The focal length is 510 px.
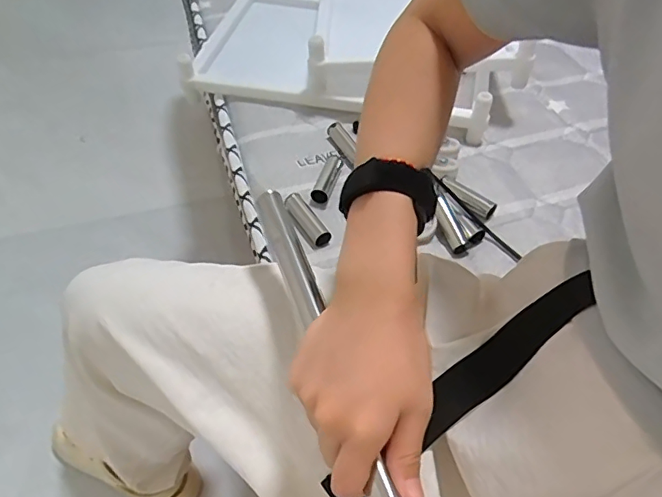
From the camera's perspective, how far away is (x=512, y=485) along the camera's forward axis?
0.29m

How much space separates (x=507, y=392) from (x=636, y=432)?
8.2 centimetres

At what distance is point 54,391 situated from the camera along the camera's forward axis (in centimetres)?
88.5

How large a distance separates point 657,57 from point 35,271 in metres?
1.14

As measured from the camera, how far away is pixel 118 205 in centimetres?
180.2

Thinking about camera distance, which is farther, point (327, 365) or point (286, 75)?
point (286, 75)

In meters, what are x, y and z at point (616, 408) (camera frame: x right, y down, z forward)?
(0.151, 0.084, 0.265)

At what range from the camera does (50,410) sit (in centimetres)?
86.5

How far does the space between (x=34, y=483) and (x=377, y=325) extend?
0.78 meters

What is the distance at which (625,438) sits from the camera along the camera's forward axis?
0.840ft

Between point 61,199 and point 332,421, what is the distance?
162.9 centimetres

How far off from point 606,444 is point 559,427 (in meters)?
0.03

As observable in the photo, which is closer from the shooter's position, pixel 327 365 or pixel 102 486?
pixel 327 365

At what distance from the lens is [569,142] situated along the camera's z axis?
28.15 inches

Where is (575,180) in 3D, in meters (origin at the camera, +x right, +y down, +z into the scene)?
(0.312, -0.086, 0.648)

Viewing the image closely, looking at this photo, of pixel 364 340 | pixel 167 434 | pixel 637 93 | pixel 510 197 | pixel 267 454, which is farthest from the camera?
pixel 510 197

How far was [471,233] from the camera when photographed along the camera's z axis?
1.900 feet

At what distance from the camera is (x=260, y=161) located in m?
0.69

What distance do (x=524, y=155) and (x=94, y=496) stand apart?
2.673 feet

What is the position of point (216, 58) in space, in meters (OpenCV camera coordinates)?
(-0.186, -0.306, 0.824)

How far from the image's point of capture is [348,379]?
0.27 meters

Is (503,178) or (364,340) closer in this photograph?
(364,340)

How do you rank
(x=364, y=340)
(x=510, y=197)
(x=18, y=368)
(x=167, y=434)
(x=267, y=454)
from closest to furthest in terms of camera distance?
(x=364, y=340)
(x=267, y=454)
(x=167, y=434)
(x=510, y=197)
(x=18, y=368)
